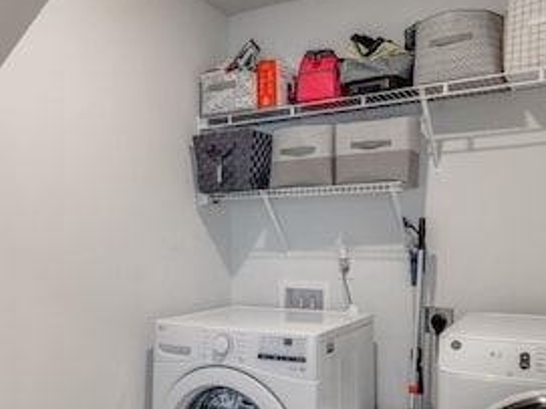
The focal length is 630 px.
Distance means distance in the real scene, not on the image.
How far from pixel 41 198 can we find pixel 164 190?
748 mm

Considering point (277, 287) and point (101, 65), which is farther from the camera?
point (277, 287)

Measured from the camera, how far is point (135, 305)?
2.47 metres

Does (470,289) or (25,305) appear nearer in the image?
(25,305)

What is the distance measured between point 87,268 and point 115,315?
0.24 meters

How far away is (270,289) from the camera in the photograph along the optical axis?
3.08m

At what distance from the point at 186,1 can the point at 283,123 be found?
708 millimetres

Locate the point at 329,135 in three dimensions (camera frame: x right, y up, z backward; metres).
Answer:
(0.21, 0.27, -2.71)

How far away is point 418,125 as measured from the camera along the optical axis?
2756 mm

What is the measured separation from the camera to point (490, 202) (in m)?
2.69

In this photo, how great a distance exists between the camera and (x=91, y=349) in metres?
2.21

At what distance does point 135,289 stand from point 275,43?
4.61 feet

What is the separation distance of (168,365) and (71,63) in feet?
3.83

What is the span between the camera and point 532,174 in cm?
265

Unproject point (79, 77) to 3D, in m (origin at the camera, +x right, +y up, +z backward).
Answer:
(-0.70, 0.46, -2.24)

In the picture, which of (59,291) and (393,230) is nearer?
(59,291)

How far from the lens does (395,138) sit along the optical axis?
8.58ft

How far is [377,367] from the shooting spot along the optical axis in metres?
2.81

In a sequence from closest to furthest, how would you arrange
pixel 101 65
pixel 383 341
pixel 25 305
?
pixel 25 305
pixel 101 65
pixel 383 341

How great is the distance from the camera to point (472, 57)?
246 cm

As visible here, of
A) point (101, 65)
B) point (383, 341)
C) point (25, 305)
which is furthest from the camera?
point (383, 341)

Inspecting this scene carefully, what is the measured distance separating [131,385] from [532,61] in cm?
184

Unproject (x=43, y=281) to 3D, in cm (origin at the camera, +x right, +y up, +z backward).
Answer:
(-77, -25, -201)
